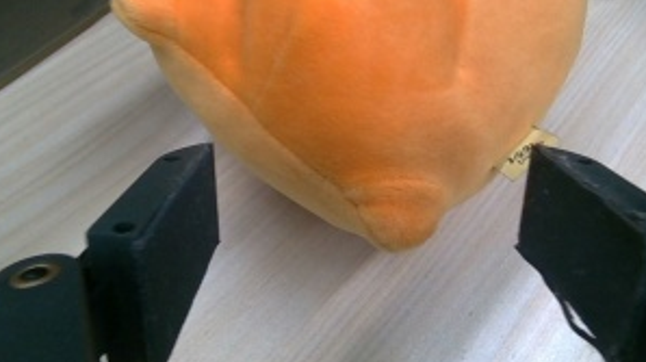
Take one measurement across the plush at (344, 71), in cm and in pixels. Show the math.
Actual size ~ 12.4 cm
Endpoints: (163, 71), (569, 71)
Size in the image = 569 - 163 = 406 px
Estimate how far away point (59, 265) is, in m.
0.067
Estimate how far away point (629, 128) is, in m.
0.215
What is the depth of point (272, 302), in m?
0.162
